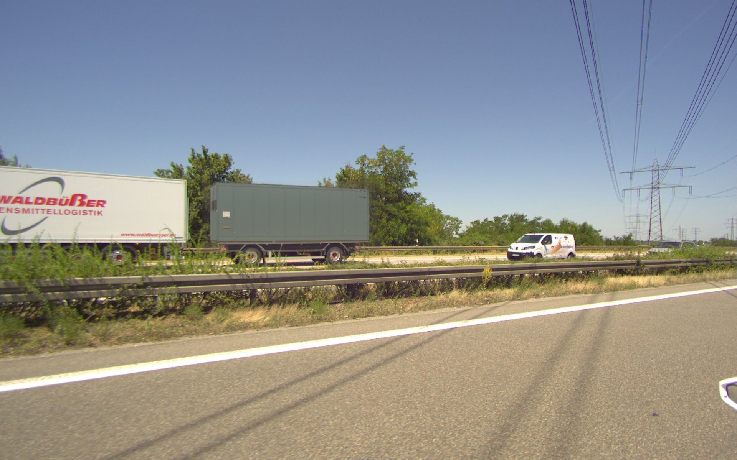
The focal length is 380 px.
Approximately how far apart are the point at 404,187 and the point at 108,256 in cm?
3415

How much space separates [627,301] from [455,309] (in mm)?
4506

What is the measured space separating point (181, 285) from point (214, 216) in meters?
11.7

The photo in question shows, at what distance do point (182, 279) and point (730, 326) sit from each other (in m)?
9.44

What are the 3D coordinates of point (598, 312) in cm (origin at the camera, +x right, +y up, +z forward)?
(453, -154, 756)

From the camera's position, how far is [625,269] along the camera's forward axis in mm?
14233

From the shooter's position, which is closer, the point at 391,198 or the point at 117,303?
the point at 117,303

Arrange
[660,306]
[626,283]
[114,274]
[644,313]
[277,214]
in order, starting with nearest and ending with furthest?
1. [114,274]
2. [644,313]
3. [660,306]
4. [626,283]
5. [277,214]

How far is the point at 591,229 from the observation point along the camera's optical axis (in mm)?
51087

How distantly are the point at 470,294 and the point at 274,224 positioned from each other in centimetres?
1226

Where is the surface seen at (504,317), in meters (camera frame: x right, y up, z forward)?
(2.43, -1.49, 6.87)

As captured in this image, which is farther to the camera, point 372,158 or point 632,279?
point 372,158

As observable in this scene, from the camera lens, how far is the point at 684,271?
16.0m

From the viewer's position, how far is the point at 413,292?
9032mm

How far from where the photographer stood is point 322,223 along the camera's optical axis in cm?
2009

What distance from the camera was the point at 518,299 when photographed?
907 centimetres

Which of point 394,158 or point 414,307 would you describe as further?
point 394,158

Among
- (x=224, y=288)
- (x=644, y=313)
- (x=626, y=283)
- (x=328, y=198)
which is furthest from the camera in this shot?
(x=328, y=198)

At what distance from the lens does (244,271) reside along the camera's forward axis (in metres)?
6.74

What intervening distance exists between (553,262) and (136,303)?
11015 millimetres

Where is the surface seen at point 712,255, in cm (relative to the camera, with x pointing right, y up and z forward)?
(1450, -94, 1605)

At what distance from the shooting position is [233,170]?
28226 mm

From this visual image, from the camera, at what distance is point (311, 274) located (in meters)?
7.71
